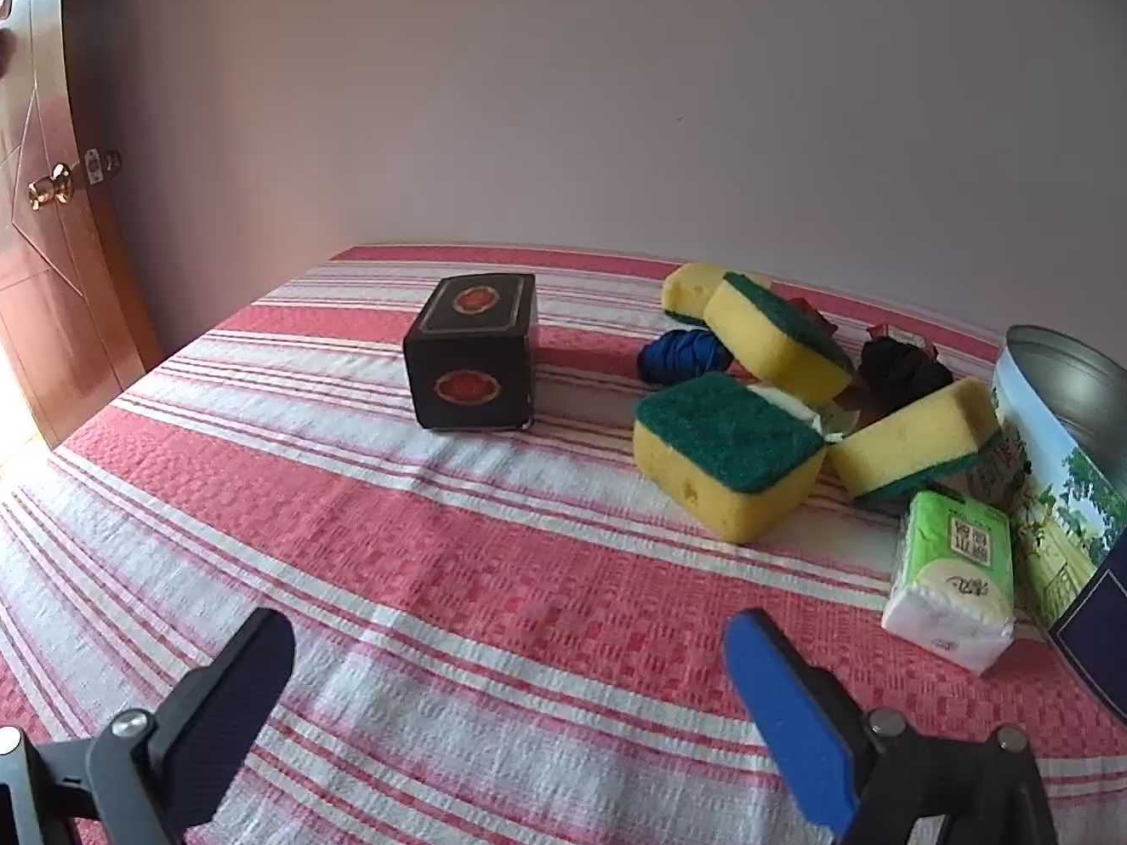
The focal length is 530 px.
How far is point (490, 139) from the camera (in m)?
0.395
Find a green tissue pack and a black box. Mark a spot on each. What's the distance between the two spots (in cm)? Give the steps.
Green tissue pack: pixel (953, 580), depth ≈ 12.4 cm
Black box: pixel (476, 355), depth ≈ 21.5 cm
Gap in the image plane ≈ 18.1 cm
Depth gap = 21.5 − 12.4 = 9.1 cm
Total distance = √(gap in the image plane² + depth gap²) = √(18.1² + 9.1²) = 20.3 cm
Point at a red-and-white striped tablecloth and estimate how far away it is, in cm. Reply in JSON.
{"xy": [438, 563], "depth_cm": 18.5}
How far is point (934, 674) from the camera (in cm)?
12.7
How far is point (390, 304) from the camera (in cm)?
38.2
